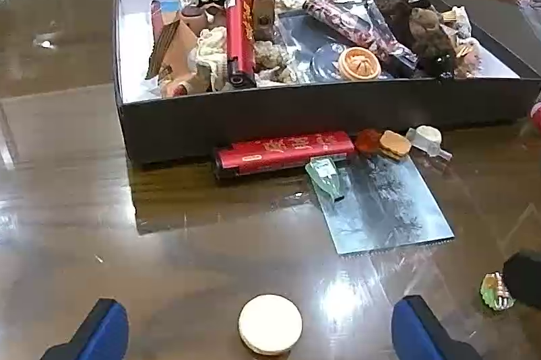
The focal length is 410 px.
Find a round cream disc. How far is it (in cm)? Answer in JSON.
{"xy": [269, 321], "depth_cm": 15.4}
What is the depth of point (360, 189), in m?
0.225
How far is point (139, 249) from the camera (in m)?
0.185
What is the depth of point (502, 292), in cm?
17.2
